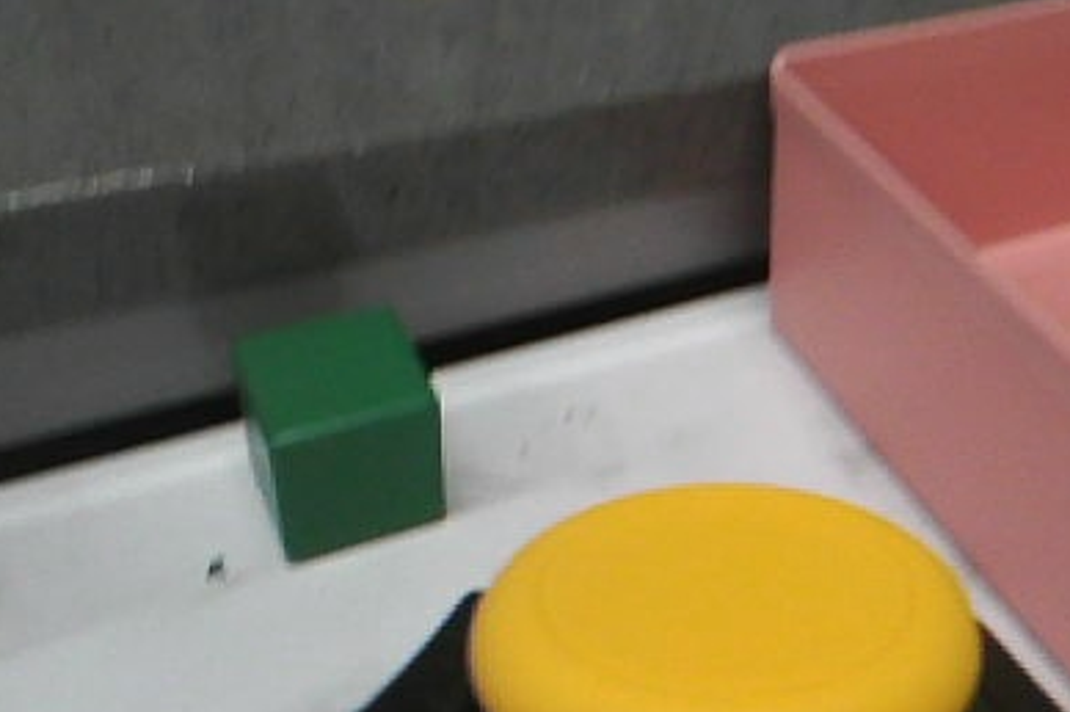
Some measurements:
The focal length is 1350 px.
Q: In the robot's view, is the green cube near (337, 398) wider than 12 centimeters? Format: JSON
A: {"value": false}
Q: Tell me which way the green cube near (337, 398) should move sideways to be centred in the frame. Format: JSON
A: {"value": "right"}
